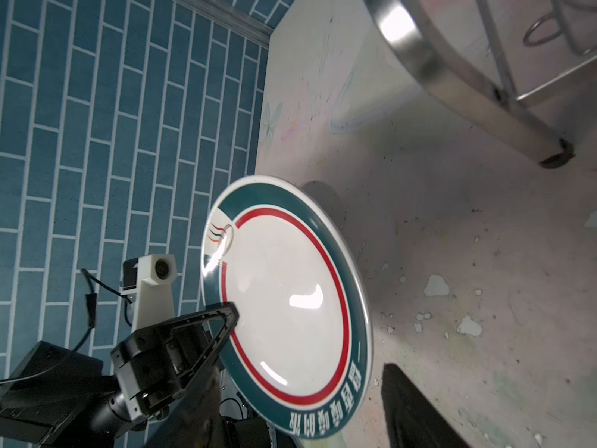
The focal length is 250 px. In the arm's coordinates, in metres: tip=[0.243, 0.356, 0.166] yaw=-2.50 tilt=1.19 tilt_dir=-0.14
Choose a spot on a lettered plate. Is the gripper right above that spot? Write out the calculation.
Lettered plate: at (278, 265)
Spot straight below the gripper: (497, 345)
Gap right in the image ≈ -0.089 m
Gap up in the image ≈ 0.050 m
Image right, in the arm's axes = (cos(yaw), sin(yaw)) = (cos(-2.50), sin(-2.50)) = (-0.801, -0.598)
Image up, in the arm's axes = (-sin(yaw), cos(yaw)) = (0.598, -0.801)
Move = gap right × image right + gap up × image up = -0.089 × (-0.801, -0.598) + 0.050 × (0.598, -0.801) = (0.101, 0.013) m
New position = tip + move = (0.243, 0.356) + (0.101, 0.013) = (0.344, 0.369) m
Distance to move = √(0.101² + 0.013²) = 0.102 m
Lined up (within 0.02 m)? 0.102 ≥ 0.02, so no
